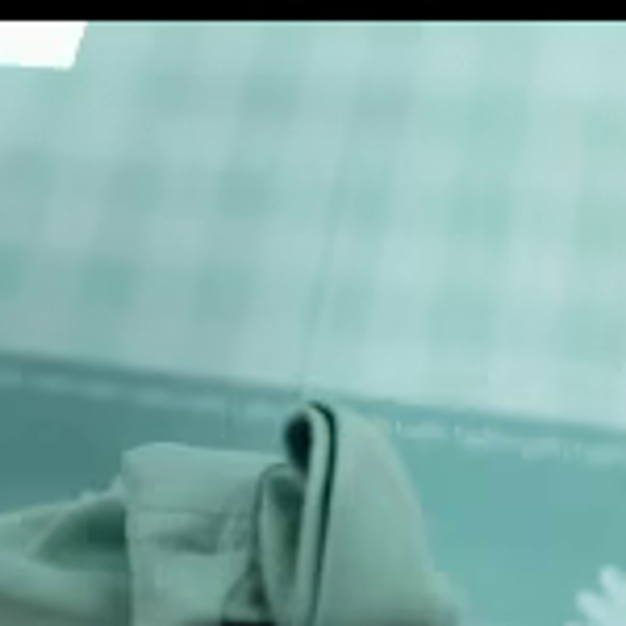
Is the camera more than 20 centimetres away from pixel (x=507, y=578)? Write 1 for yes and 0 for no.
1
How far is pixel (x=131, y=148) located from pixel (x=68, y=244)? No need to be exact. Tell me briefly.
Best guess: 8 centimetres.
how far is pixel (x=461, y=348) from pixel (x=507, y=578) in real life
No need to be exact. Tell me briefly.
approx 15 centimetres
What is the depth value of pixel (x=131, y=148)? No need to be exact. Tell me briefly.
Roughly 69 centimetres.
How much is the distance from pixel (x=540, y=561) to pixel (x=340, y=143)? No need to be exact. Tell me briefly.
They're about 31 centimetres apart.
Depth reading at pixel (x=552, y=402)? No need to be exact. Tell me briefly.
About 59 centimetres from the camera.
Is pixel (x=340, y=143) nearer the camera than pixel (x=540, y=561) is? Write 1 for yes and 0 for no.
0
